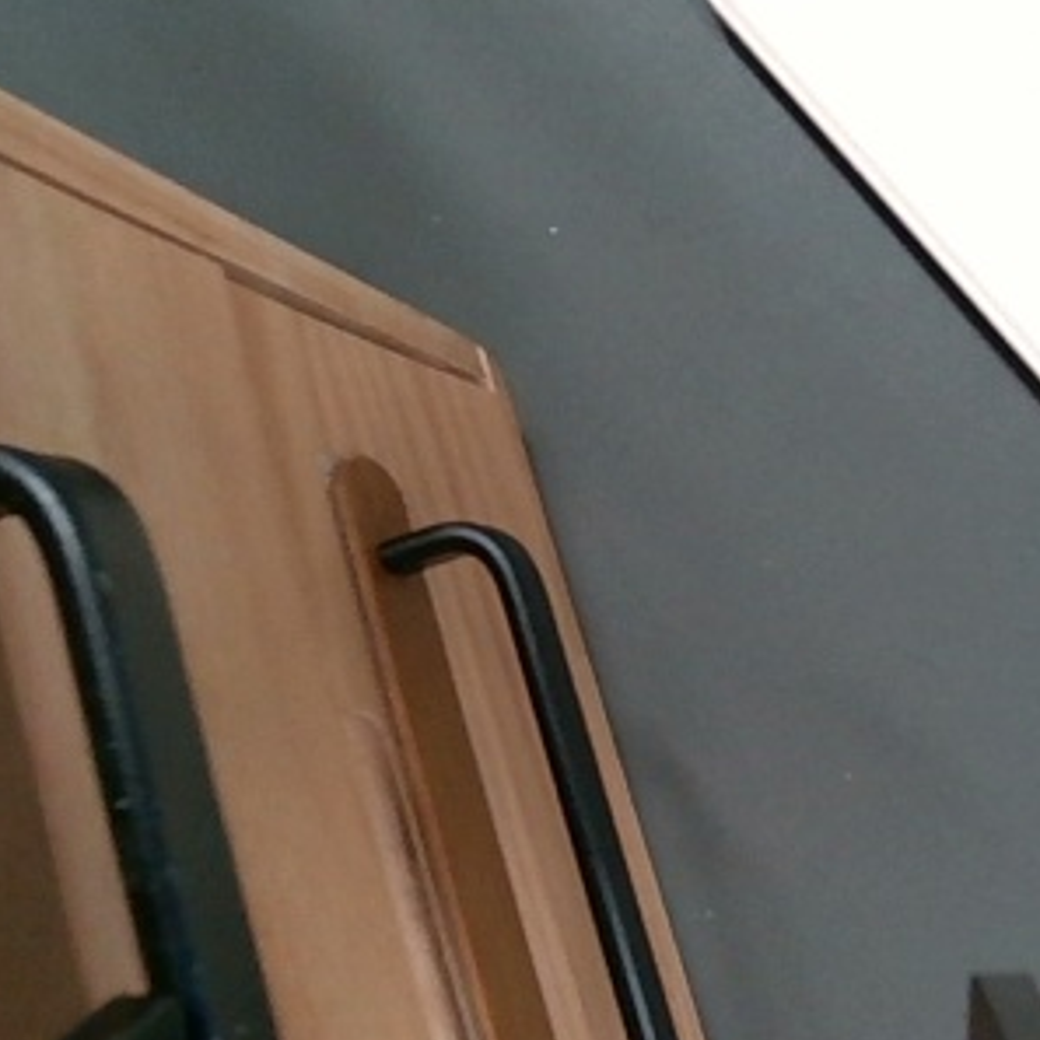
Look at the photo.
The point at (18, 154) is 227 millimetres above the work surface.
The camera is 405 millimetres above the work surface.
